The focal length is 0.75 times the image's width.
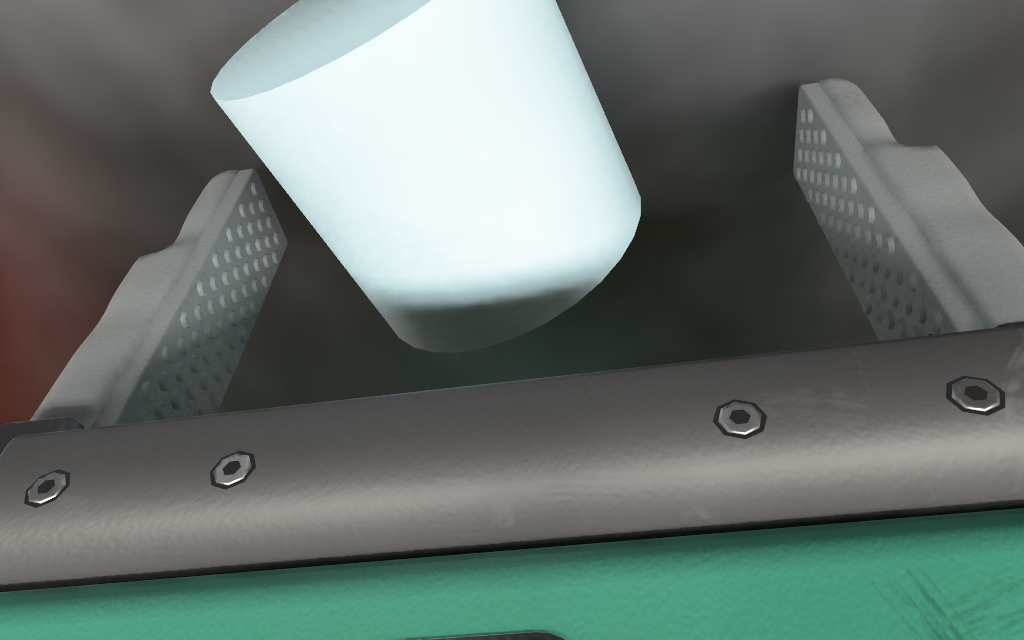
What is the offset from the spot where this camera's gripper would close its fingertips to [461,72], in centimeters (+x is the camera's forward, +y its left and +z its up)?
(-5.5, 0.9, 0.3)

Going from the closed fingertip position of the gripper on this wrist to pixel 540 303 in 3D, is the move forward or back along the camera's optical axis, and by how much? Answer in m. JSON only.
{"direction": "back", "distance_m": 0.033}

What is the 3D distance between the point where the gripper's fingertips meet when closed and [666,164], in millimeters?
34

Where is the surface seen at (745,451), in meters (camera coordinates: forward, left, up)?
(0.069, -0.021, -0.012)

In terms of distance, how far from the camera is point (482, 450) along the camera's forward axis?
7.4 centimetres

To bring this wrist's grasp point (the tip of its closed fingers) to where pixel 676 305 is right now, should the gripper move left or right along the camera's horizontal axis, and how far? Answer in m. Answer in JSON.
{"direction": "right", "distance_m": 0.040}

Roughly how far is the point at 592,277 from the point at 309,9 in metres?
0.068

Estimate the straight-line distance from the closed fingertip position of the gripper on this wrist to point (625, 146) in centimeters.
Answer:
2.5

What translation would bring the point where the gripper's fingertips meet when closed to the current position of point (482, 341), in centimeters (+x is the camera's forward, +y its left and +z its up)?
(-2.9, 0.7, -3.5)

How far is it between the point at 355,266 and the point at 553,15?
5.2 cm

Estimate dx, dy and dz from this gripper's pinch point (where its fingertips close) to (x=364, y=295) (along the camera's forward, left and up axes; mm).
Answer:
(37, 40, -25)

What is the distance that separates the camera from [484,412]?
7.8cm

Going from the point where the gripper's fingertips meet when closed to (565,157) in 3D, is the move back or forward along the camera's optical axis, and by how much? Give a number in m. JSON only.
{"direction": "back", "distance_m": 0.041}

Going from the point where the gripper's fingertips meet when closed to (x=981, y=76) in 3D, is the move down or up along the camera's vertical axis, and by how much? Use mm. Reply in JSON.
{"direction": "up", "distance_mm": 18}

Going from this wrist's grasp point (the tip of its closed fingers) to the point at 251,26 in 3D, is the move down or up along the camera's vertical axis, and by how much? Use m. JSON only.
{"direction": "up", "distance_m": 0.027}

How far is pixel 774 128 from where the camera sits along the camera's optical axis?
0.545ft

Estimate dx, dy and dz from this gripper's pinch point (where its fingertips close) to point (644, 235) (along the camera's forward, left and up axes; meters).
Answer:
(0.023, -0.030, -0.011)

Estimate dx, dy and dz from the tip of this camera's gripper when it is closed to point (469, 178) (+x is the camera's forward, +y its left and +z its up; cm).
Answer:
(-4.8, 0.9, -1.1)

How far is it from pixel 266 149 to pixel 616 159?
58 mm

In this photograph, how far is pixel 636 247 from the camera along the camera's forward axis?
7.38 inches
